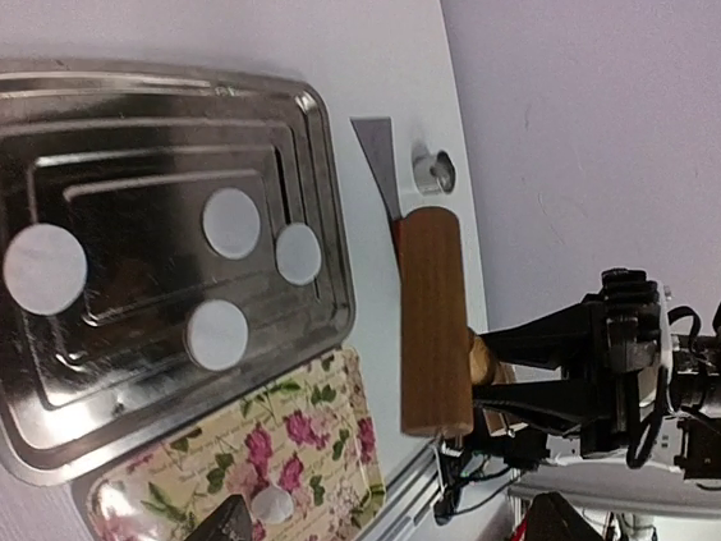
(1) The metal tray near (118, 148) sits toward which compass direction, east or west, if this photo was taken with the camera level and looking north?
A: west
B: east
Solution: A: west
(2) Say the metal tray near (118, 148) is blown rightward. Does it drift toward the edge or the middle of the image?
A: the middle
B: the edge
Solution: A: the middle
